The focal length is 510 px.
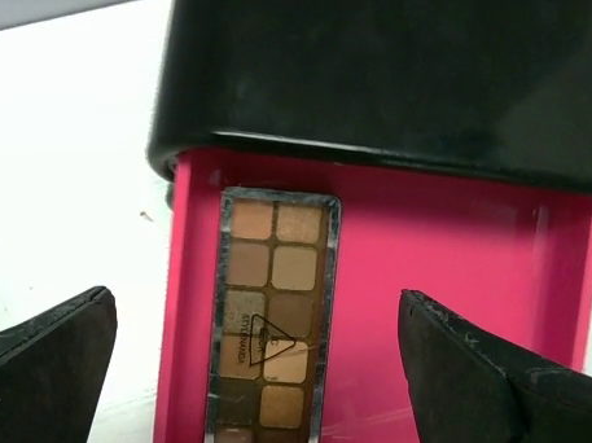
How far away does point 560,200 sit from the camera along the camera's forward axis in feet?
0.707

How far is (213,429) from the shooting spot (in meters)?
0.209

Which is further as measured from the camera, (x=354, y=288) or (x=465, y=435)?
(x=354, y=288)

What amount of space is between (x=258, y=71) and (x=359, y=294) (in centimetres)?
10.5

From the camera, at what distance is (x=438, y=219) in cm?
22.9

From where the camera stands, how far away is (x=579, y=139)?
0.190 meters

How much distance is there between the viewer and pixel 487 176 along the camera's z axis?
7.29 inches

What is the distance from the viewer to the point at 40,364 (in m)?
0.099

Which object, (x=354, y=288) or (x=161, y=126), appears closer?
(x=161, y=126)

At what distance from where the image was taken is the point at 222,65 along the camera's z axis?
0.181 meters

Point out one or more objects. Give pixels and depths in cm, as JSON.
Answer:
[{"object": "black box", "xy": [386, 44], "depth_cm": 19.0}, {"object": "long eyeshadow palette", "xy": [272, 329], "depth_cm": 22.0}]

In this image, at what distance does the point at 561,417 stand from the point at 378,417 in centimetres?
17.4

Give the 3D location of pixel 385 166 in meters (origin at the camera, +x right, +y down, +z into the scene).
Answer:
(0.031, -0.019, 0.182)

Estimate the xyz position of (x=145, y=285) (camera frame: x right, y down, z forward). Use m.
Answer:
(-0.101, 0.043, 0.337)

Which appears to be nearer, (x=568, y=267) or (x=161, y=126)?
(x=161, y=126)

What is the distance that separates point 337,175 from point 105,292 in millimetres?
112

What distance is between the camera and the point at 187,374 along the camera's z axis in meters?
0.208

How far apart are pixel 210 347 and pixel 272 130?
98 millimetres
